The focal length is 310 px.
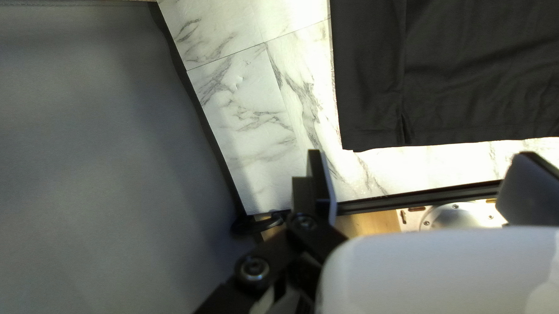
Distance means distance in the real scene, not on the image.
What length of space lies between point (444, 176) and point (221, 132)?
1.294 ft

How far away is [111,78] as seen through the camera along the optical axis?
18.06 inches

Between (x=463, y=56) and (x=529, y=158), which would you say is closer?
(x=529, y=158)

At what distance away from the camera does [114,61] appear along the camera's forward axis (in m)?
0.468

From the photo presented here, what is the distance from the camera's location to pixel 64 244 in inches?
14.29

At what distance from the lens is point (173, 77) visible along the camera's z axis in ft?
1.880

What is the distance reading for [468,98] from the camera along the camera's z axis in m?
0.458

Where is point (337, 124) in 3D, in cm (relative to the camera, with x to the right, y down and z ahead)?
(9.4, -6.8, 53.2)

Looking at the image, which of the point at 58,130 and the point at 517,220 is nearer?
the point at 517,220

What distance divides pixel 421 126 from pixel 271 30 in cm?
27.5

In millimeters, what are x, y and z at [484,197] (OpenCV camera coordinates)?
(324, 51, 509)

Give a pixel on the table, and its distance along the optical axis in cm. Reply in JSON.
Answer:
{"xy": [244, 110], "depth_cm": 56.8}

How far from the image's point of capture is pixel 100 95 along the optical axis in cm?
43.8

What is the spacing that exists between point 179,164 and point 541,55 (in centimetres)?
55.0

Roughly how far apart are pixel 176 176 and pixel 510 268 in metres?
0.524

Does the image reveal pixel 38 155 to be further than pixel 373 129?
No

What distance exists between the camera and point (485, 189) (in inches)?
19.93

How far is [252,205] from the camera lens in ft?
2.152
